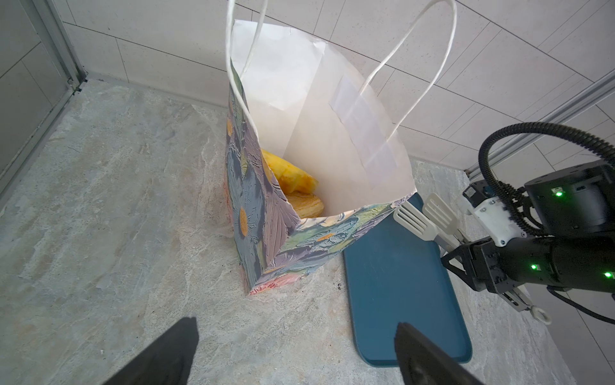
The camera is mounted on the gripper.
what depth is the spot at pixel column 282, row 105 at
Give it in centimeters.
Estimated at 32.8 centimeters.
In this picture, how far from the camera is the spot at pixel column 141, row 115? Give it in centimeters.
44.1 centimeters or so.
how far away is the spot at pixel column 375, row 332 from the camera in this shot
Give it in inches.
The depth is 15.6 inches.
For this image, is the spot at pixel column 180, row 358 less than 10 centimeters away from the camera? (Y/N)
Y
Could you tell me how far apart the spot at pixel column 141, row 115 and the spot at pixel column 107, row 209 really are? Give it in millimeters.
Approximately 204 millimeters.
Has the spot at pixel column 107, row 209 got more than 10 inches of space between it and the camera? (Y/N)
Y
